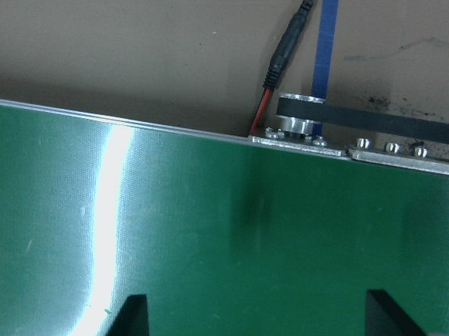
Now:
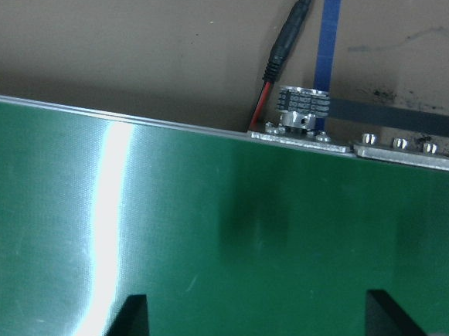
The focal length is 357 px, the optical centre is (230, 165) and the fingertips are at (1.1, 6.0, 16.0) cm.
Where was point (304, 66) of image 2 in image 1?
[303, 74]
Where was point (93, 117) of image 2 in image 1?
[95, 121]
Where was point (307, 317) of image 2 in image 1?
[306, 315]
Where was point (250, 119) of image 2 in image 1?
[250, 124]
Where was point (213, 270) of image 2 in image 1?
[214, 269]
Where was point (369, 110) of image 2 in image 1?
[364, 117]
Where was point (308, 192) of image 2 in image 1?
[306, 194]
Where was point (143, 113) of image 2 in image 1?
[146, 117]
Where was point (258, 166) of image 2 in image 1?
[258, 169]
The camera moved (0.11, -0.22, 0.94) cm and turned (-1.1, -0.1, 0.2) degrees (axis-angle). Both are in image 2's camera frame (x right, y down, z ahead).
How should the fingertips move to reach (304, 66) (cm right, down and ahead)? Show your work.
Same point in image 1: (303, 74)
Lens distortion: small
Corrected for the turn = (303, 74) rotated by (1.1, 0.1, -0.2) degrees = (304, 66)
Shift in x = 304 - 304 = 0 px, too small to triangulate
Depth ≈ 22.6 cm
Right of the camera = (x - centre x) × depth / focal length = (304 - 230) × 22.6 / 357 = 4.7 cm
Down from the camera = (y - centre y) × depth / focal length = (66 - 165) × 22.6 / 357 = -6.3 cm
From the fingertips = (right, down, depth) - fingertips = (4.7, -6.3, 22.6) - (1.1, 6.0, 16.0) = (3.6, -12.3, 6.6) cm
Between the fingers? no
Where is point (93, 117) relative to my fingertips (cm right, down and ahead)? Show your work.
Same point in image 1: (95, 121)
Lens distortion: small
Corrected for the turn = (95, 121) rotated by (1.1, 0.1, -0.2) degrees = (95, 115)
Shift in x = 95 - 93 = 2 px, too small to triangulate
Depth ≈ 17.9 cm
Right of the camera = (x - centre x) × depth / focal length = (93 - 230) × 17.9 / 357 = -6.9 cm
Down from the camera = (y - centre y) × depth / focal length = (117 - 165) × 17.9 / 357 = -2.4 cm
From the fingertips = (right, down, depth) - fingertips = (-6.9, -2.4, 17.9) - (1.1, 6.0, 16.0) = (-8.0, -8.4, 1.9) cm
Between the fingers? no
